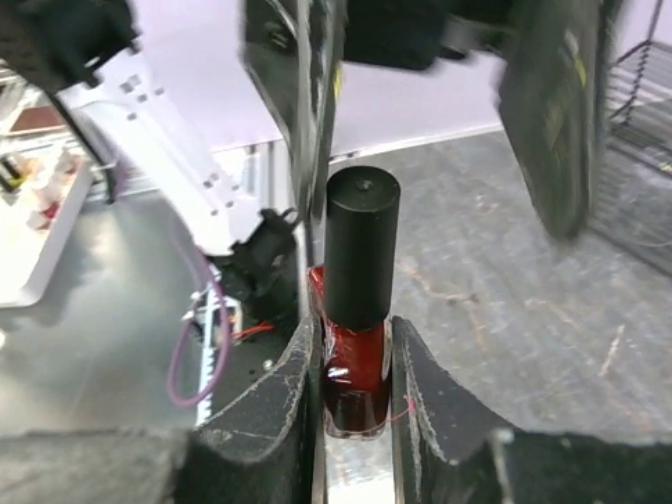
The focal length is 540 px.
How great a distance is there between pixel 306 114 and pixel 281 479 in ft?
0.22

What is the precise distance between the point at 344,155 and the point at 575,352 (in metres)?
0.44

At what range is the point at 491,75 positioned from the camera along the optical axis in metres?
0.78

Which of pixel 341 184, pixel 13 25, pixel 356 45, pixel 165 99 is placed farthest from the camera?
pixel 165 99

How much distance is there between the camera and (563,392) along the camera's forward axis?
53.2 cm

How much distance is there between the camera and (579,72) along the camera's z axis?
110 millimetres

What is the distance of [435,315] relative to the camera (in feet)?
2.03

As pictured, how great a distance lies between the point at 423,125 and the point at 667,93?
368mm

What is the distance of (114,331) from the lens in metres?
0.69

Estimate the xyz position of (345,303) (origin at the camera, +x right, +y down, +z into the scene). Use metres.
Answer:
(0.002, 0.011, 0.116)

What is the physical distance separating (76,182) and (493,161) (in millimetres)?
616

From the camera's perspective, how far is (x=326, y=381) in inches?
4.92

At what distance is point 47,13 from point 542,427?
54.1 centimetres

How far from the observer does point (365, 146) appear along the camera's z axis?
2.722 feet

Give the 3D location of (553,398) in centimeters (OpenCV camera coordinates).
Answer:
(22.0, 14.8, 53.1)

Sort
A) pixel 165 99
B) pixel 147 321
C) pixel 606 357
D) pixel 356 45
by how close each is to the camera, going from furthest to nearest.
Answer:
pixel 147 321, pixel 606 357, pixel 165 99, pixel 356 45

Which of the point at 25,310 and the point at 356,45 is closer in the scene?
the point at 356,45

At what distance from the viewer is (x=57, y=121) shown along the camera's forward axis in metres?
1.00

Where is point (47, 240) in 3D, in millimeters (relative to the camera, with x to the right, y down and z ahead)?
(-394, -16, 763)

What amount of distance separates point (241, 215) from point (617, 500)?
50.9cm

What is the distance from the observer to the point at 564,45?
0.12m

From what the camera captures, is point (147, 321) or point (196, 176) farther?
point (147, 321)

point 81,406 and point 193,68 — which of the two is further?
point 193,68
